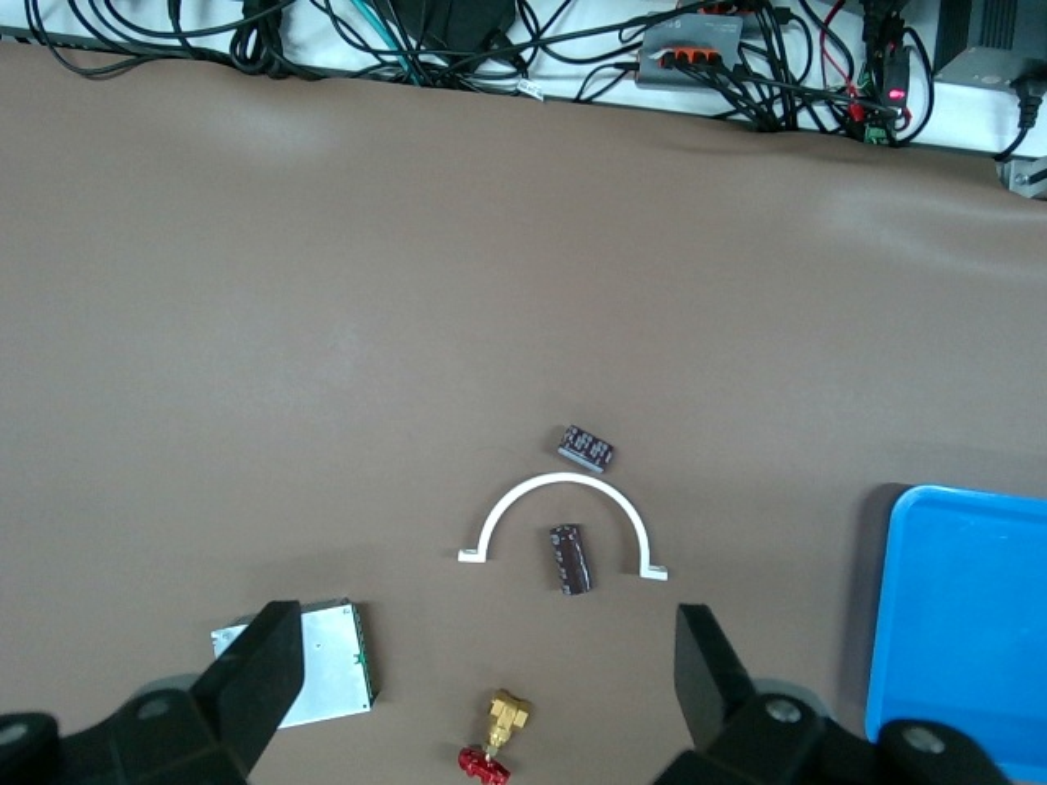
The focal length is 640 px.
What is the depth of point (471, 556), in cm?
61.3
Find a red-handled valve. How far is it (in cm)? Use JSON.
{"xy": [499, 740], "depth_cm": 58.6}
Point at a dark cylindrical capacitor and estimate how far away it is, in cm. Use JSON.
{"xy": [570, 560], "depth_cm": 59.7}
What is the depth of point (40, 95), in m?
0.627
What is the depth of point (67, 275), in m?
0.620
